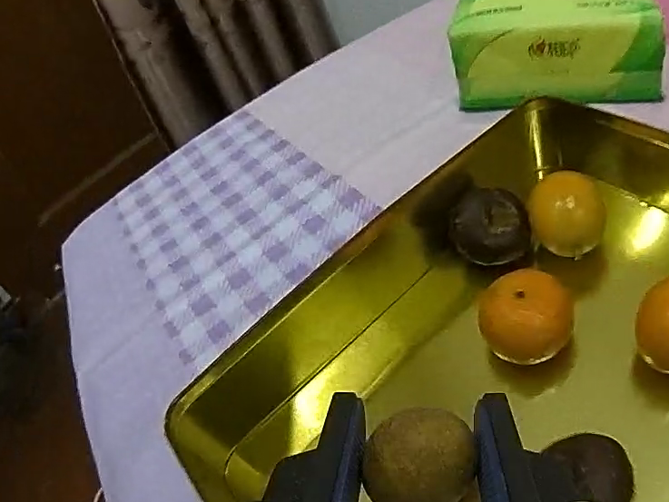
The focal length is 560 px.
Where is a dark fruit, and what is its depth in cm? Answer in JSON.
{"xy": [489, 230], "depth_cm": 24.9}
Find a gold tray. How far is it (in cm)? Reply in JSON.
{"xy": [383, 324], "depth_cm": 25.9}
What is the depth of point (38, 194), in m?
1.089
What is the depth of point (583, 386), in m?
0.215
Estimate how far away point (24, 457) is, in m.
0.905
